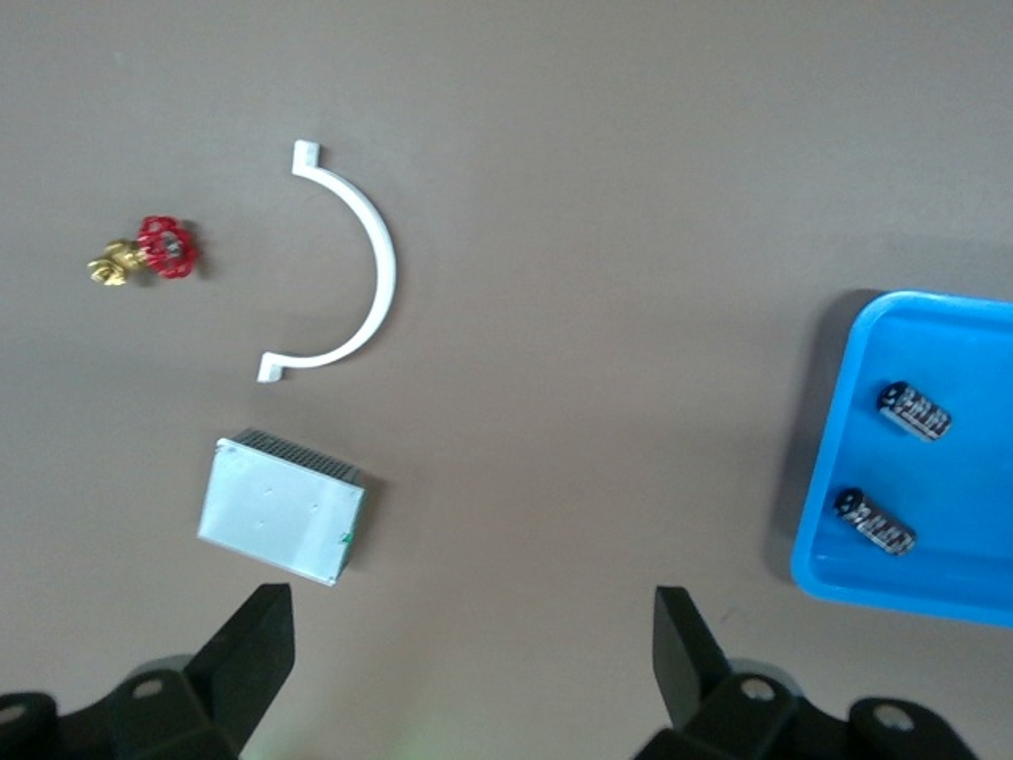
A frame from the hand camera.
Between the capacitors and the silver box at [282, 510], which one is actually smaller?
the capacitors
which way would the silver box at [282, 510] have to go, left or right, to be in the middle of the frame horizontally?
right
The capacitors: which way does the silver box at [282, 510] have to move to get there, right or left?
right
